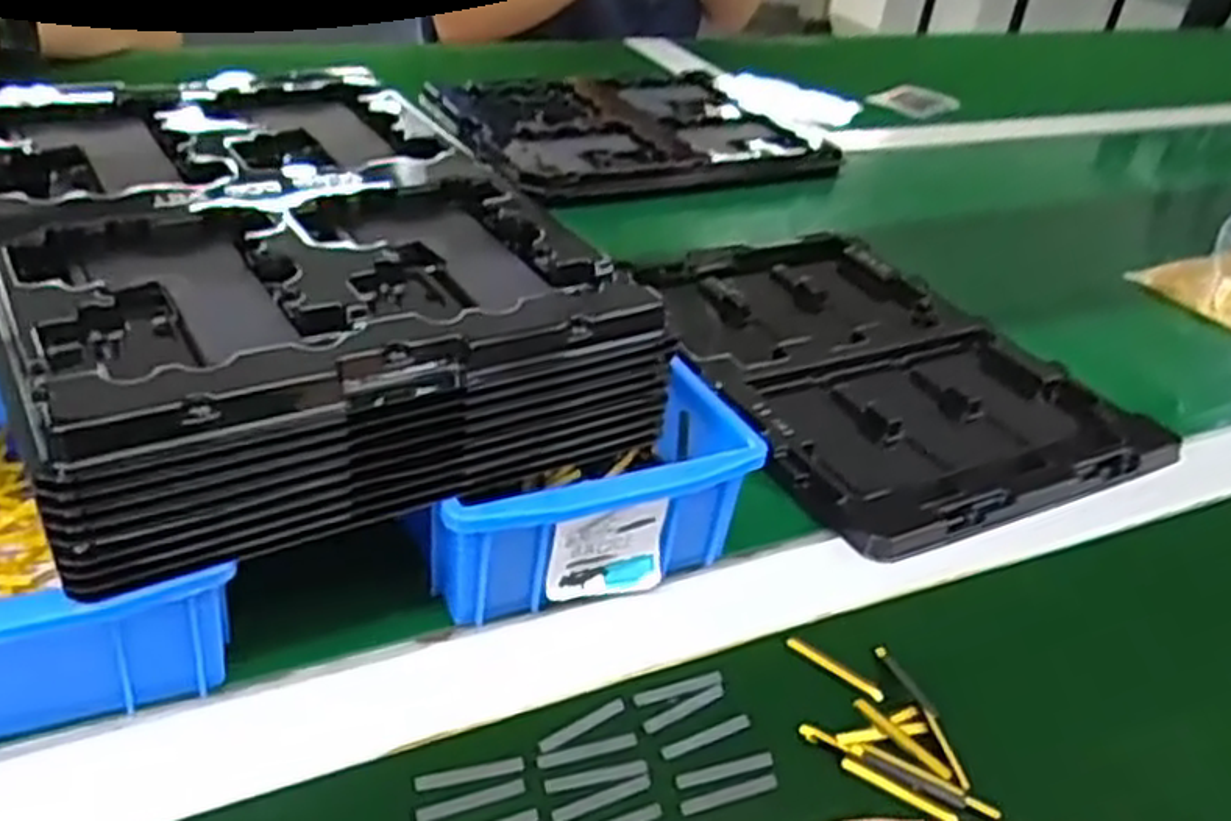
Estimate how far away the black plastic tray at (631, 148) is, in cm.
84.2
